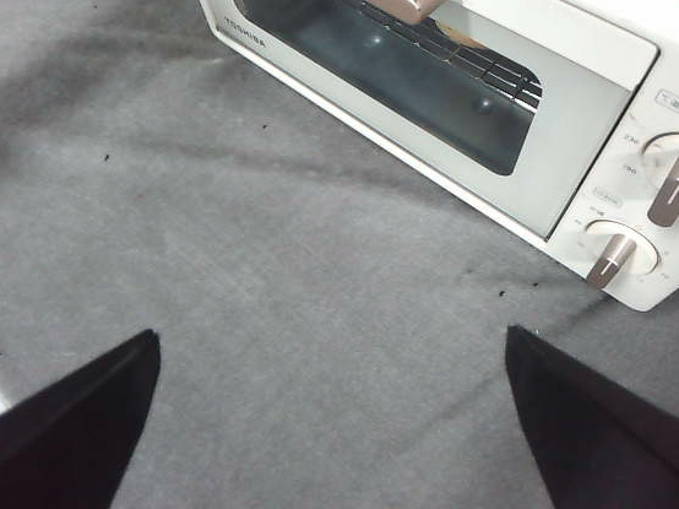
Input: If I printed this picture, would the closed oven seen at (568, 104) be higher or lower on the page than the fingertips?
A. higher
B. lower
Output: A
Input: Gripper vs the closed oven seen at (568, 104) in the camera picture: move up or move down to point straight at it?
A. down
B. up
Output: B
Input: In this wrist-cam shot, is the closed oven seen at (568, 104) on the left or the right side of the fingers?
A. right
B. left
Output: A
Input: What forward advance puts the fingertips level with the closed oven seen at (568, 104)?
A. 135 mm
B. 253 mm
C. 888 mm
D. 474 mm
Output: A
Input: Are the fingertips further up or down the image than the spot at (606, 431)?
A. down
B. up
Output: B
